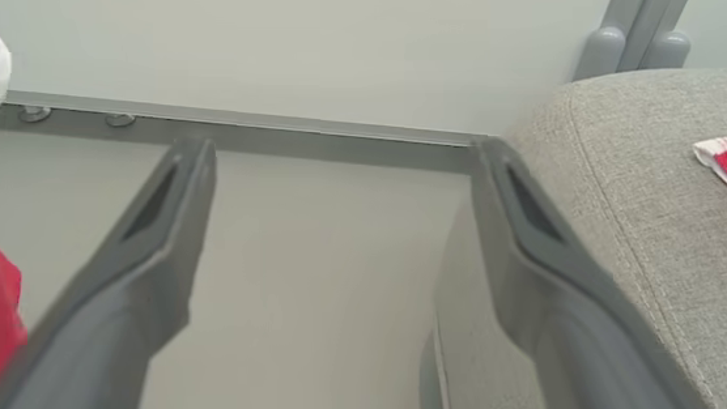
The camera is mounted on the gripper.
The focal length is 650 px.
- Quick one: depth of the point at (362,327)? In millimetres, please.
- ~651 mm.
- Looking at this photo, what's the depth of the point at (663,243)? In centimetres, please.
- ~30.7 cm.
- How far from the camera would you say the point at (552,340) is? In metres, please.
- ~0.080 m.
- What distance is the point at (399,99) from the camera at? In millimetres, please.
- ~730 mm.
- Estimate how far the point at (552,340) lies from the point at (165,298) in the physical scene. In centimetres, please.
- ~4.9 cm.
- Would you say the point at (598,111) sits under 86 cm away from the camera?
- Yes.
